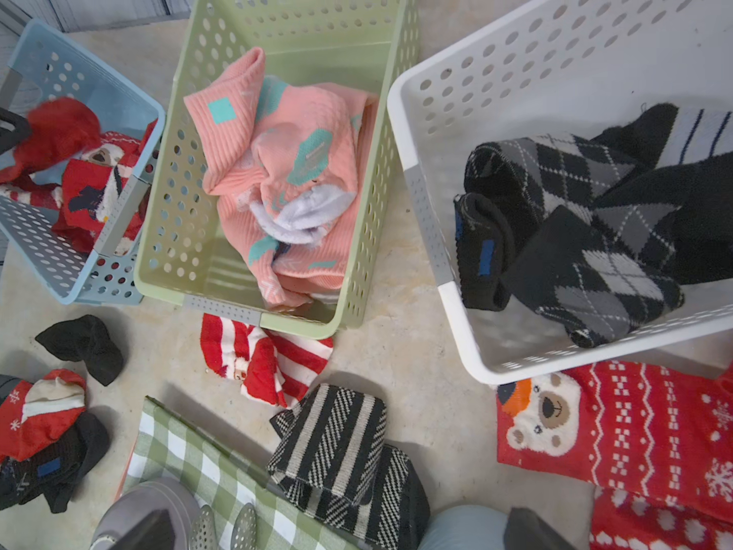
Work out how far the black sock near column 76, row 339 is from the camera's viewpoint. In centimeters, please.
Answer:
42
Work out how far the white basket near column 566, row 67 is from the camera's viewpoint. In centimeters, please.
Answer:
27
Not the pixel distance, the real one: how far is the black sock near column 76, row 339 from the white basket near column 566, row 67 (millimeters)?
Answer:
567
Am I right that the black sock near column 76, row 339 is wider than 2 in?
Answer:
yes
